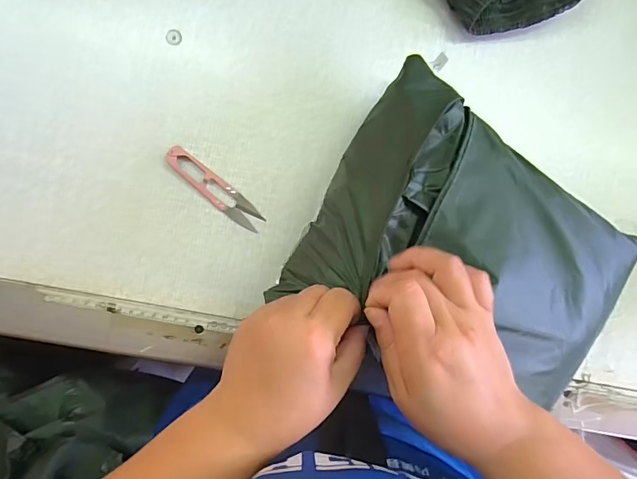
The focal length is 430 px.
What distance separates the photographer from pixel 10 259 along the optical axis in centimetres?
38.0

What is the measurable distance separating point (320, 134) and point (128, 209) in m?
0.188

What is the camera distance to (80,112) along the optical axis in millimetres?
388

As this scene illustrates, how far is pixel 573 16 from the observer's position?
419 millimetres

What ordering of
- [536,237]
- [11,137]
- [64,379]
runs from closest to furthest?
[536,237] → [11,137] → [64,379]

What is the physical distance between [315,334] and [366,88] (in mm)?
253

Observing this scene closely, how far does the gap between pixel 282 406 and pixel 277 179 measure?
211mm

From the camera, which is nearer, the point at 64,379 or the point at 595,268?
the point at 595,268

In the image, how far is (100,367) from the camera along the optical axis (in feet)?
2.966

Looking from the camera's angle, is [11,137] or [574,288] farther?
[11,137]

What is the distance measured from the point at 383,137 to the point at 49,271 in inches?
12.33

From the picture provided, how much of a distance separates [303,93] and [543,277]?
25.9 cm

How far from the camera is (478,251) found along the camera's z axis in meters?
0.319

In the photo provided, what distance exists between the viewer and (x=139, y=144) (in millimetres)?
392

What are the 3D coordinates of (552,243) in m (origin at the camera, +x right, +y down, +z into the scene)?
(0.185, 0.003, 0.338)

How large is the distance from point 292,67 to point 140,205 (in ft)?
0.619

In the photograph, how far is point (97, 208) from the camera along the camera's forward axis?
0.387 meters

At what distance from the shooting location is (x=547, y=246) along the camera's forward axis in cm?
33.5

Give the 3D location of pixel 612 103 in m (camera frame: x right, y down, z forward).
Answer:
(0.294, -0.136, 0.428)

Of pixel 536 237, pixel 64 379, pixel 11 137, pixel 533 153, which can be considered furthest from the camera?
pixel 64 379

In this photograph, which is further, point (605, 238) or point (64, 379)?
point (64, 379)

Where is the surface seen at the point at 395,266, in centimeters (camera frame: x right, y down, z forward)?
(5.2, 1.8, 29.1)

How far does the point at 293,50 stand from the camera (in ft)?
1.305
